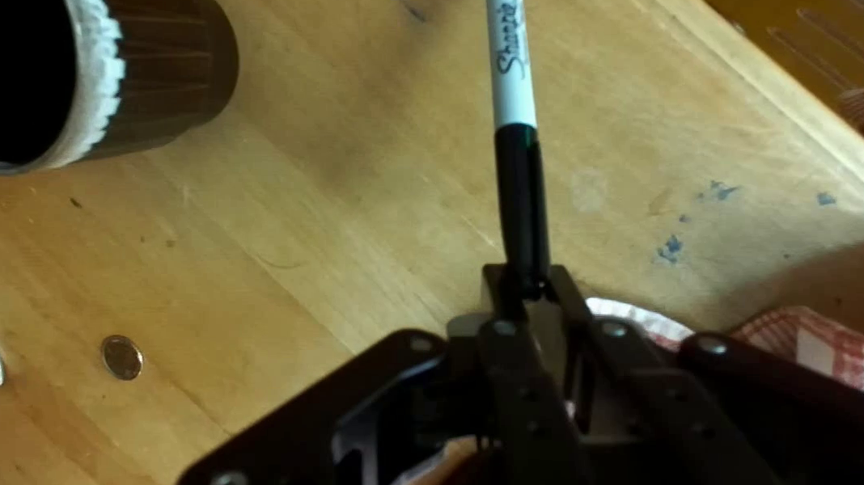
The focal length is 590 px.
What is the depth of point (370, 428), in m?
0.102
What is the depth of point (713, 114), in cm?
19.9
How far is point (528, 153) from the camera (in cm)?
16.1
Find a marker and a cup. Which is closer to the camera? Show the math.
Marker: at (519, 160), depth ≈ 16.0 cm
Cup: at (56, 48), depth ≈ 22.2 cm
Compare the depths: 16.0 < 22.2
Answer: marker
